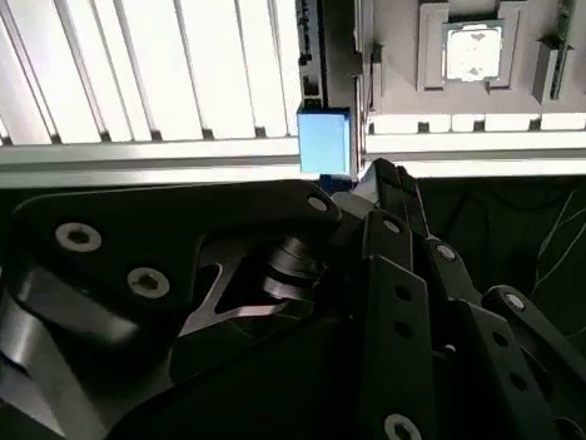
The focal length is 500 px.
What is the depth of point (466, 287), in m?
0.119
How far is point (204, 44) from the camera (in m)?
0.333
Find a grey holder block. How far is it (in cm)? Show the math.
Pixel: (433, 13)
Opposite edges: (428, 90), (435, 1)
Size in the image = √((435 - 428)² + (90 - 1)²) = 89 px
Real size ≈ 5.4 cm
Depth = focal length × real size / size in the image = 500 × 5.4 / 89 = 30.3 cm
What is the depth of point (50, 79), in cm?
35.0
